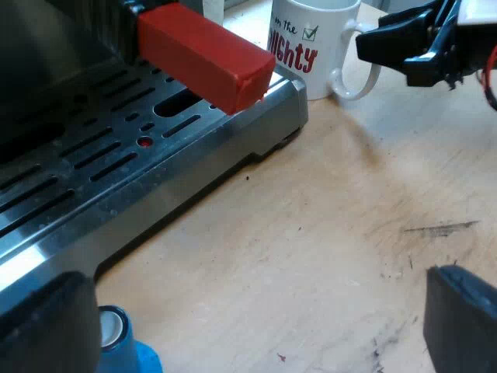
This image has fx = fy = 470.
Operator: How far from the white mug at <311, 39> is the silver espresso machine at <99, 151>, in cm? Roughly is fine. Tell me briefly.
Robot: Straight line: 22cm.
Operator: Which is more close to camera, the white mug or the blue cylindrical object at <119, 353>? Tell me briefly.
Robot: the blue cylindrical object
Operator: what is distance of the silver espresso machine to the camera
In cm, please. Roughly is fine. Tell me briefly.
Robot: Roughly 31cm.
